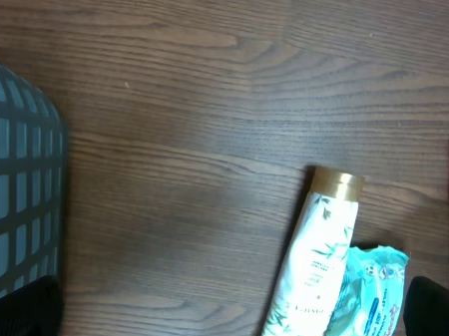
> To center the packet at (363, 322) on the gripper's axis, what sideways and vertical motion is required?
Right: 13.8 cm, then down: 20.4 cm.
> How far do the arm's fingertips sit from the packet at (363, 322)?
29.4 cm.
